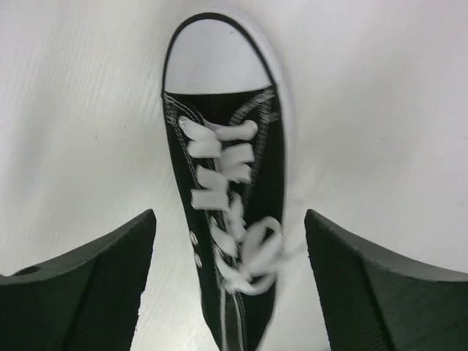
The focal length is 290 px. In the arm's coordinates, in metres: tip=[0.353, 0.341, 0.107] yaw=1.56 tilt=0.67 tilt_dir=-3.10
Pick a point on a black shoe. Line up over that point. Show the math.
Black shoe: at (223, 100)
Where the gripper would land: (231, 198)
Offset right in the picture ~ -0.006 m
Offset up in the picture ~ 0.062 m
Picture right, in the arm's axes = (cos(yaw), sin(yaw)) = (cos(1.56), sin(1.56)) = (0.011, 1.000)
Picture up, in the arm's axes = (-sin(yaw), cos(yaw)) = (-1.000, 0.011)
Move = offset right * picture right + offset up * picture up = -0.006 * (0.011, 1.000) + 0.062 * (-1.000, 0.011) = (-0.062, -0.005) m
Goal = tip + move = (0.353, 0.341) + (-0.062, -0.005) = (0.291, 0.336) m
Distance to move = sqrt((-0.062)**2 + (-0.005)**2) = 0.062 m
Already lined up (within 0.02 m)? 0.062 >= 0.02, so no
